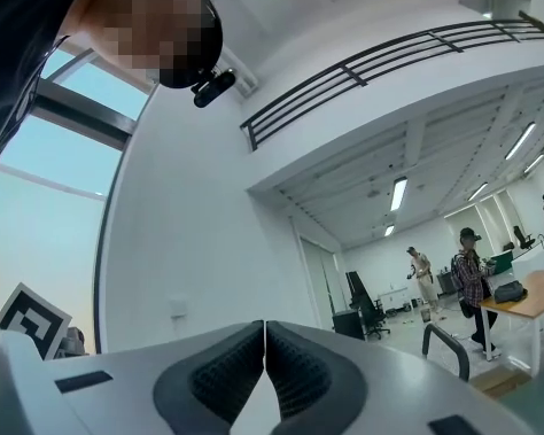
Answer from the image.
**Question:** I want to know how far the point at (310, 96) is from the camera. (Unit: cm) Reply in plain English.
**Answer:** The range from the camera to the point at (310, 96) is 200.0 centimeters.

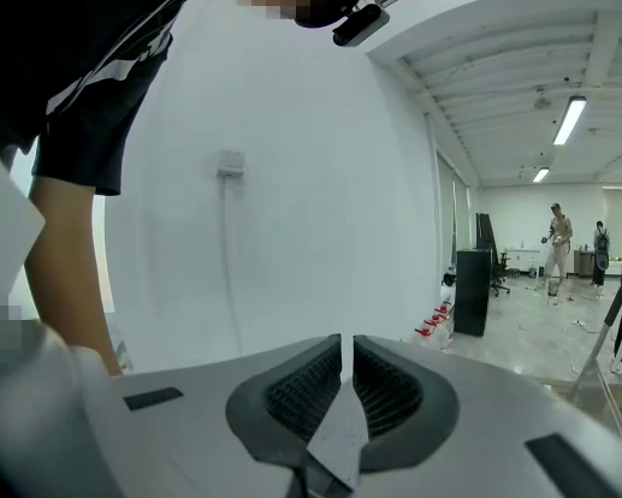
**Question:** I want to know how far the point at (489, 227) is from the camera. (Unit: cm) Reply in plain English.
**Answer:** The range from the camera to the point at (489, 227) is 319.4 centimeters.

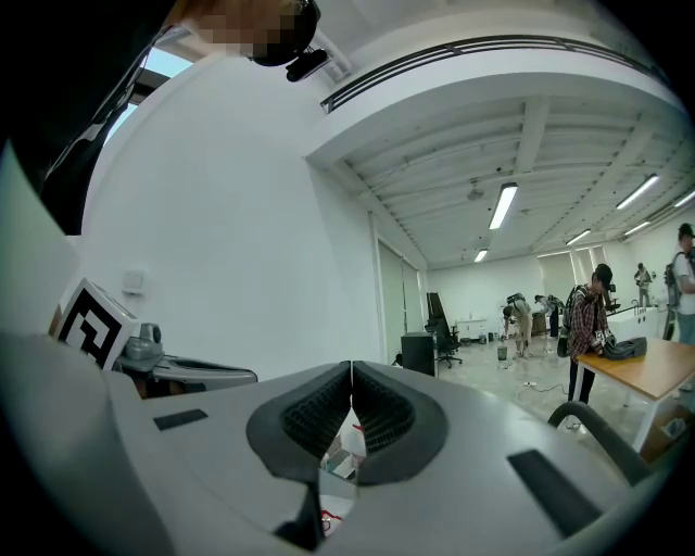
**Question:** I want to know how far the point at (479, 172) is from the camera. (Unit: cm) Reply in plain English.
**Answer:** The range from the camera to the point at (479, 172) is 143.5 centimeters.

